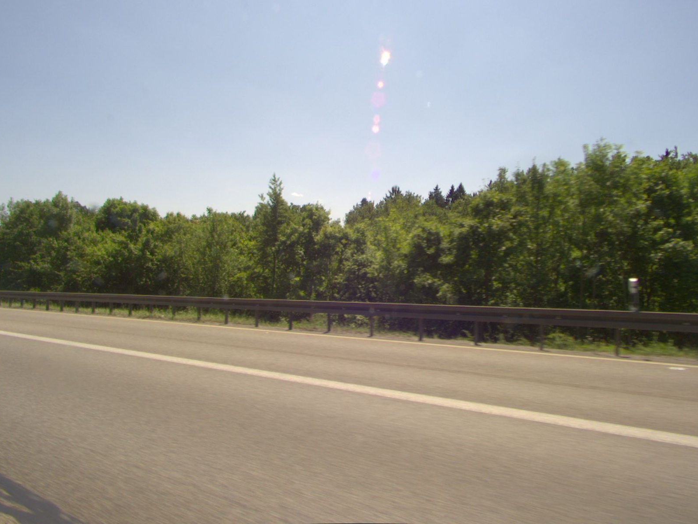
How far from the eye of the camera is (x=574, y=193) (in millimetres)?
14052

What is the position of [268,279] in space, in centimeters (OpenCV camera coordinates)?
(-469, 99, 2501)

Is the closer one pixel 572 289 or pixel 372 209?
pixel 572 289

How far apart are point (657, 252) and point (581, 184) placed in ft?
12.0

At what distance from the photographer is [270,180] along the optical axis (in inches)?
1005

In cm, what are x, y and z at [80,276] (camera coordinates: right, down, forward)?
(-1870, 95, 3017)

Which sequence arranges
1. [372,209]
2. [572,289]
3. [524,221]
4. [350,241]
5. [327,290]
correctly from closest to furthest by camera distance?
[524,221]
[572,289]
[350,241]
[327,290]
[372,209]

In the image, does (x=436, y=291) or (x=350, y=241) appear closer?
(x=436, y=291)

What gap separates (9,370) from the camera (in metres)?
6.75

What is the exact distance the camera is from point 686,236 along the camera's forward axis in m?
14.7

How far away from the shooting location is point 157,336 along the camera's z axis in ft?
34.3

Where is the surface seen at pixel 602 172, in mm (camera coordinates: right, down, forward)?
(8041, -2738, 13487)

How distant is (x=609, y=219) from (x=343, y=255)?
1182 centimetres

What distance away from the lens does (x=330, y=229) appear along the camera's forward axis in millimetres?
22104

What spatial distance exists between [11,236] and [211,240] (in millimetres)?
24825

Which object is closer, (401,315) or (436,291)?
(401,315)

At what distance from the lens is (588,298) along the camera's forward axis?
1691 centimetres

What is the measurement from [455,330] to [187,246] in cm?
1638

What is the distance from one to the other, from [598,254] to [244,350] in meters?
11.5

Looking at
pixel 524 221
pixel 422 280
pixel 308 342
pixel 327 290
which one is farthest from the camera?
pixel 327 290

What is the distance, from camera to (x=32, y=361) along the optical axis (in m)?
7.35

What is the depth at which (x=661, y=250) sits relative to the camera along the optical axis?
47.8ft

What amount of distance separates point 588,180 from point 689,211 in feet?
17.8
